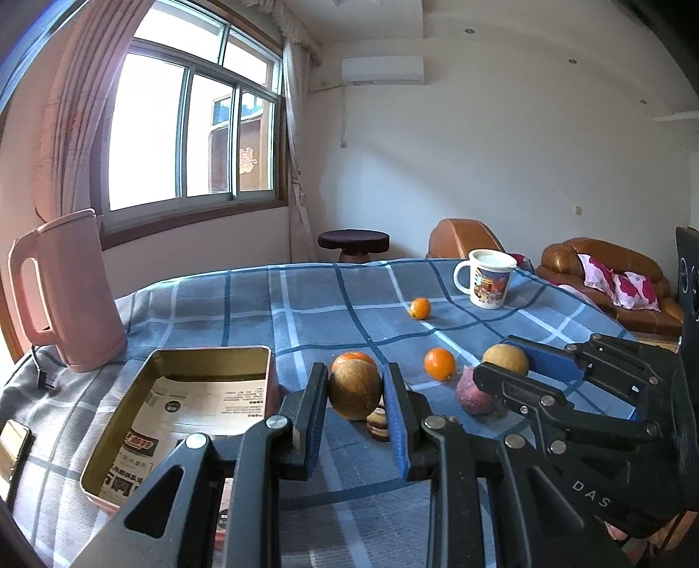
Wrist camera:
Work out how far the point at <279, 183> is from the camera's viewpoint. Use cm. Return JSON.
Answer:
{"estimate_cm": 224.6}
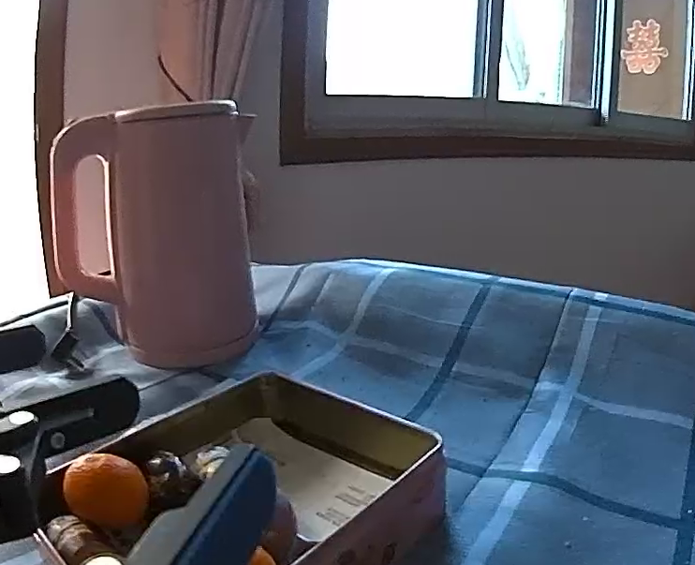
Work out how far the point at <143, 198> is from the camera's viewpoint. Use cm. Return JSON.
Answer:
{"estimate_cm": 47.4}
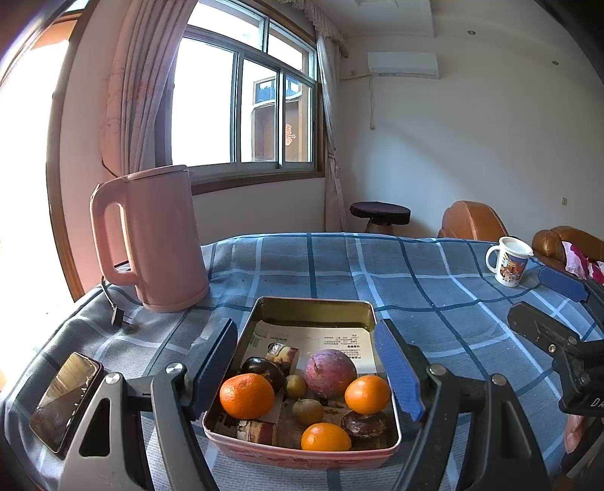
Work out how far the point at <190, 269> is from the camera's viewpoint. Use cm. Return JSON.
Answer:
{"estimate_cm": 35.1}
